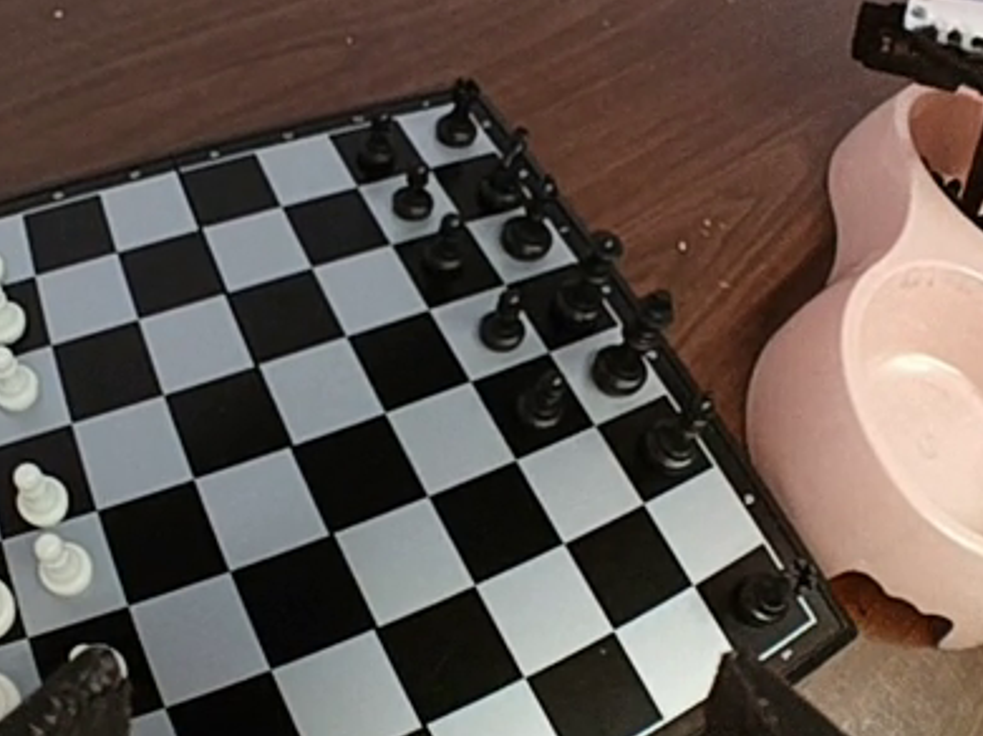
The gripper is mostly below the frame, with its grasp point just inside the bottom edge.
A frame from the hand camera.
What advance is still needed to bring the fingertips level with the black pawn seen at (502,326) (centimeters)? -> Roughly 19.2 centimeters
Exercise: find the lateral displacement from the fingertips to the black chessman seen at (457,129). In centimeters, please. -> Right: 1.5 centimeters
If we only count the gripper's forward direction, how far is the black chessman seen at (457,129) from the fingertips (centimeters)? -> Roughly 28.1 centimeters
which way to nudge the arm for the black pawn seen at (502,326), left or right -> Right
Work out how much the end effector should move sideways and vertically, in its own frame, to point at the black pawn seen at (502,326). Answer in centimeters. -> Right: 2.8 centimeters and down: 5.4 centimeters
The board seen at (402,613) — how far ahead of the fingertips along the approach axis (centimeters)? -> Roughly 10.4 centimeters
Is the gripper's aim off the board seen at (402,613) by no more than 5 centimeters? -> No
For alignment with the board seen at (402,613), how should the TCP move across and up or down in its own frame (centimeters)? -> Left: 0.5 centimeters and down: 10.0 centimeters
